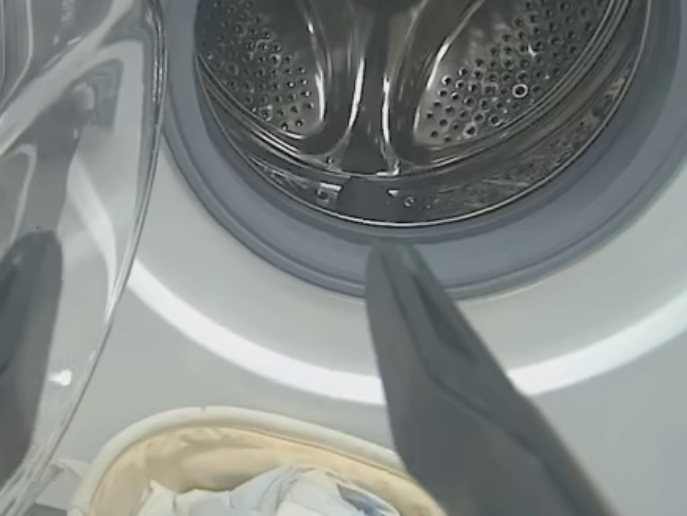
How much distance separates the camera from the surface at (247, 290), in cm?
55.8 cm.
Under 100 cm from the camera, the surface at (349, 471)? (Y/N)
Y.
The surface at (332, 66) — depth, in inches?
32.4 in.
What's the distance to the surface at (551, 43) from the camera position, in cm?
78.9 cm.
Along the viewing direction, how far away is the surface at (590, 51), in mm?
794 mm.
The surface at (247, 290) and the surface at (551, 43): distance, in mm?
430 mm.
